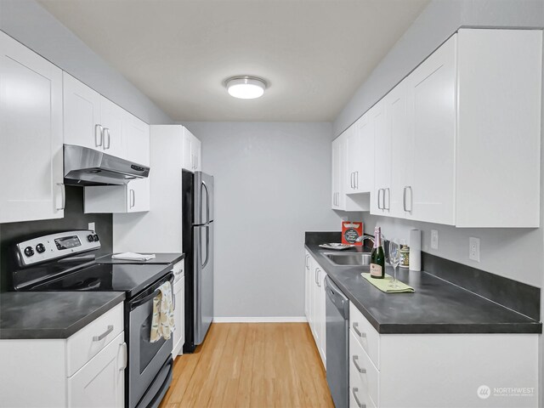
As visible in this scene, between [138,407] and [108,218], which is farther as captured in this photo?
[108,218]

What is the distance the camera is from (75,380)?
1383 mm

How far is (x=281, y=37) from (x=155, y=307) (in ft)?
6.15

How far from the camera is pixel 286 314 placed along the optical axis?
4082 millimetres

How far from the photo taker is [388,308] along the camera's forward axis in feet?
5.06

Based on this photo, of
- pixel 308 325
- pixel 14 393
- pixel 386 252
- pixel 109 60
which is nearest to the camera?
pixel 14 393

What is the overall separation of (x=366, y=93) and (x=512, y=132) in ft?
4.69

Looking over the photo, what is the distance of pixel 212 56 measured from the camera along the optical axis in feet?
7.39

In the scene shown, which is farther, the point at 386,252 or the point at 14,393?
the point at 386,252

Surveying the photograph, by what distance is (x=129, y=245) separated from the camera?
310cm

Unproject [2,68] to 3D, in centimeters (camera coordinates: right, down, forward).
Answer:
(-113, -57, 141)

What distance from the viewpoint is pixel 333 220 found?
411cm

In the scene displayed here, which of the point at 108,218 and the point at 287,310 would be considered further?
the point at 287,310

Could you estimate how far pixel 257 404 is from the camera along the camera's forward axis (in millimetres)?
2412

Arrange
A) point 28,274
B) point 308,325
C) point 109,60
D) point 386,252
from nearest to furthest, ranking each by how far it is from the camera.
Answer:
point 28,274
point 109,60
point 386,252
point 308,325

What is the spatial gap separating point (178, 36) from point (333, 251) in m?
2.45

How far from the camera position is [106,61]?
2.34 metres

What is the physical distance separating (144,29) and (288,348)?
295 centimetres

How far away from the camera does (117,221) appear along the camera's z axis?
3.10 metres

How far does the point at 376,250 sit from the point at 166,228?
1.94 meters

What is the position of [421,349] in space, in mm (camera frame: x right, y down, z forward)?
(611, 598, 1369)

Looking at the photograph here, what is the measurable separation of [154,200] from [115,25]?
1612mm

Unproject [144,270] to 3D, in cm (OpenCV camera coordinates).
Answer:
(-91, 48, 238)
